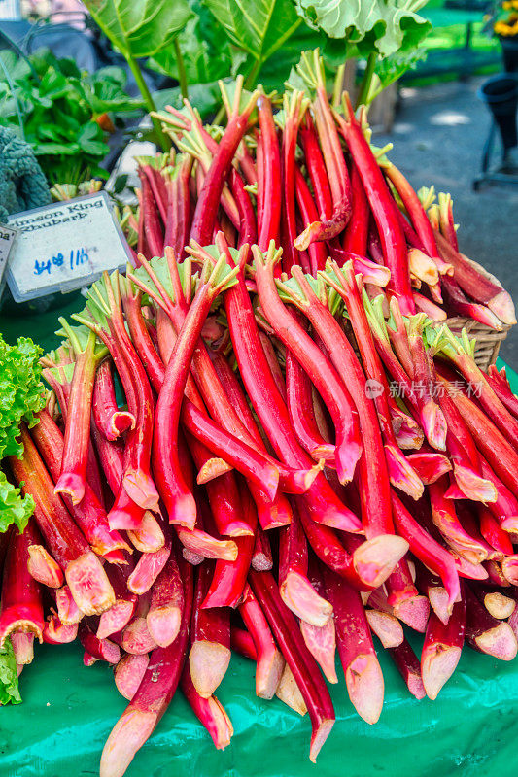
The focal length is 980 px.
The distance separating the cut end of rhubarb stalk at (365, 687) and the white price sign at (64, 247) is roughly 67.8cm.
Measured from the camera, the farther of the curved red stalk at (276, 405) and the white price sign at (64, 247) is the white price sign.
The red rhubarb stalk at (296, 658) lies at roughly 91.1cm from the camera.
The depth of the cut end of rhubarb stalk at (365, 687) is 87.7cm.
